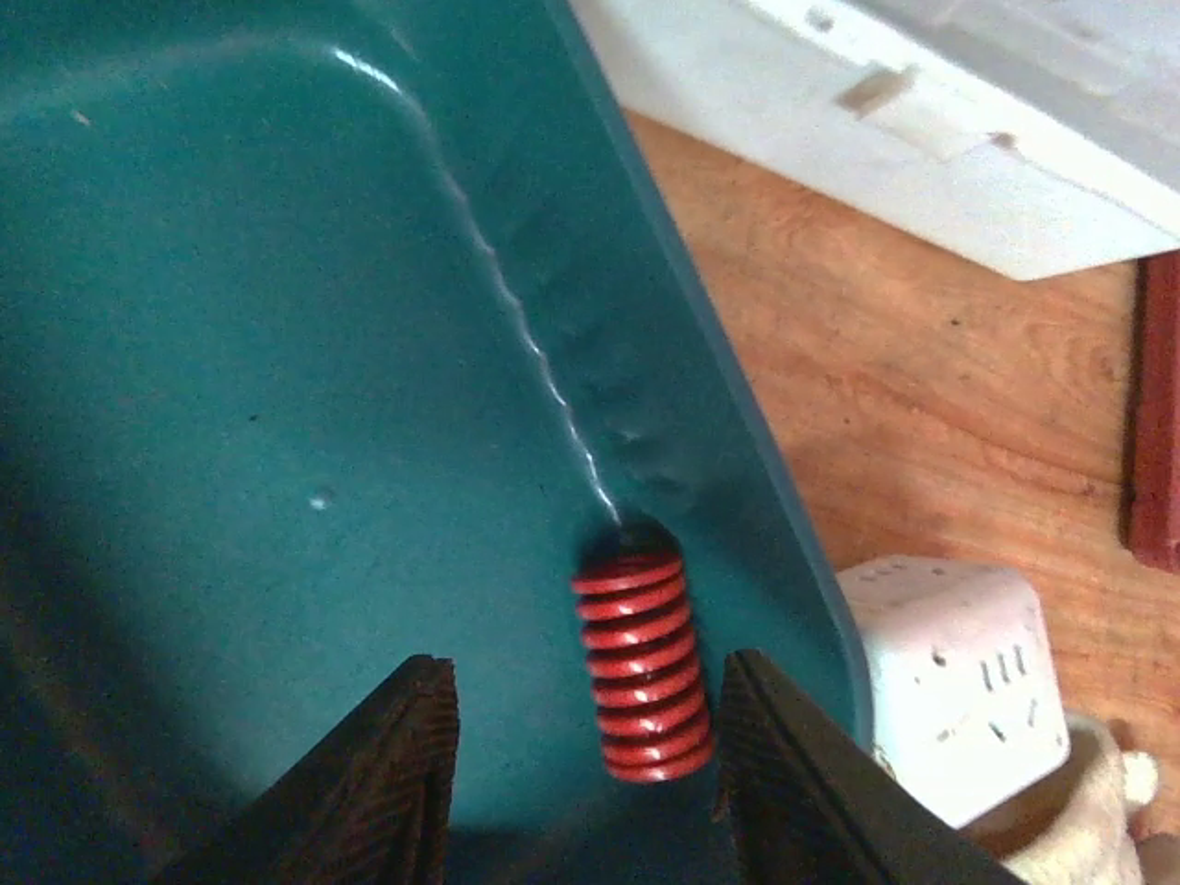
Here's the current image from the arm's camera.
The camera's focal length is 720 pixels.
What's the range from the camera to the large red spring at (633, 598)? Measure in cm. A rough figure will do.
18 cm

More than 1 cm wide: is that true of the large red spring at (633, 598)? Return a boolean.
true

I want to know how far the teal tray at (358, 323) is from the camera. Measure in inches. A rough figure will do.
7 in

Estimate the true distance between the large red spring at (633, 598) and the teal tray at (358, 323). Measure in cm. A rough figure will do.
10 cm

